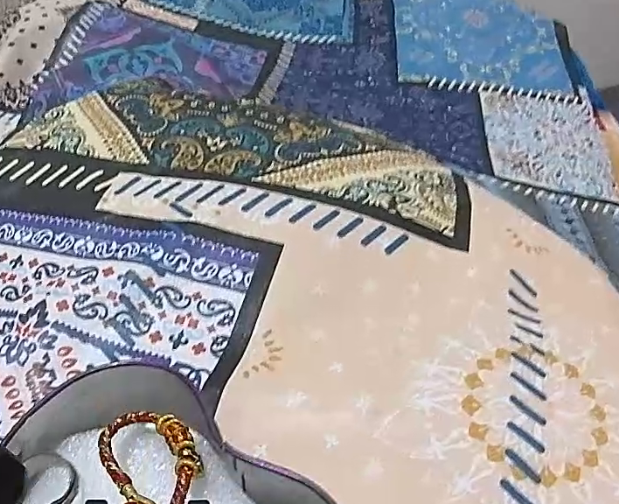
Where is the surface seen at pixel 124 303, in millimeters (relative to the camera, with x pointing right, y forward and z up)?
(-70, 196, -19)

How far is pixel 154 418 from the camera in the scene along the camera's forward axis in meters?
0.137

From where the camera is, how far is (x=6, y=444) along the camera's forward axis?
12.2 centimetres

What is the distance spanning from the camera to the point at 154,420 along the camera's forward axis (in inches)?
5.38

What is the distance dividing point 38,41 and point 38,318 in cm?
39.6

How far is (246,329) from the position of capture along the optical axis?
19.3 cm

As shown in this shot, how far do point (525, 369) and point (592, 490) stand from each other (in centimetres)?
4.9

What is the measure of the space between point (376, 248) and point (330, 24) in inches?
19.06

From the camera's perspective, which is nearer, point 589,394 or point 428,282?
point 589,394

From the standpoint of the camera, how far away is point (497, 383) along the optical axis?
172 millimetres

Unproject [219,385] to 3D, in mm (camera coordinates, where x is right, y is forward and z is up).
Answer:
(-30, 175, -44)

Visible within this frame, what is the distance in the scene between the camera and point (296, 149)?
0.861 feet

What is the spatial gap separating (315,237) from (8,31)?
1.490 feet

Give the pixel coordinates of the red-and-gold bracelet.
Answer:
(146,481)

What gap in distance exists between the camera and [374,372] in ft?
0.579

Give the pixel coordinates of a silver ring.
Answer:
(50, 490)

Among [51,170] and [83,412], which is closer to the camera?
[83,412]

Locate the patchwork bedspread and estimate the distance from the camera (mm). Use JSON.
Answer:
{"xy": [461, 349], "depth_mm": 184}

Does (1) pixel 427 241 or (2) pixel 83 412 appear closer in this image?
(2) pixel 83 412

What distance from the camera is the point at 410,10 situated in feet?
1.907
